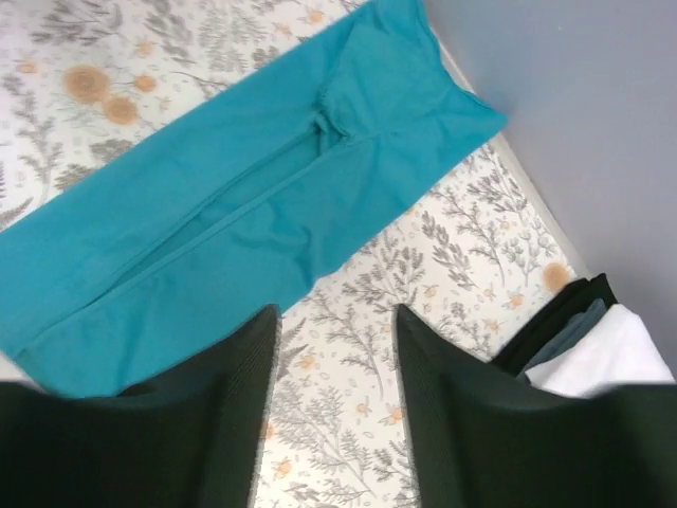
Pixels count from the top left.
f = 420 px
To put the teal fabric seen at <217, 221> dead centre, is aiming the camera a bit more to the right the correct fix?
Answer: no
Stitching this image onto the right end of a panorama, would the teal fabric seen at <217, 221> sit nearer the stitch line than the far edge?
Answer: yes
